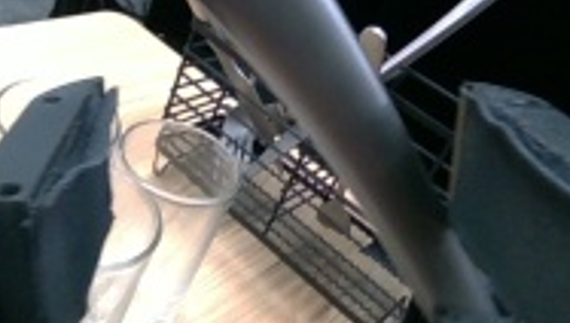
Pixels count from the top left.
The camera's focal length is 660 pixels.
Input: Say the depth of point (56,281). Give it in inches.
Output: 3.0
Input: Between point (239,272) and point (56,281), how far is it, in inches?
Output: 14.4
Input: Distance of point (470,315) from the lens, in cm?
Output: 12.6
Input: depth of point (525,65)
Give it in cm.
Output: 113.0
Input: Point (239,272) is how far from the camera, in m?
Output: 0.439
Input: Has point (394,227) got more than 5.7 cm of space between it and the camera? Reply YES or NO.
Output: YES
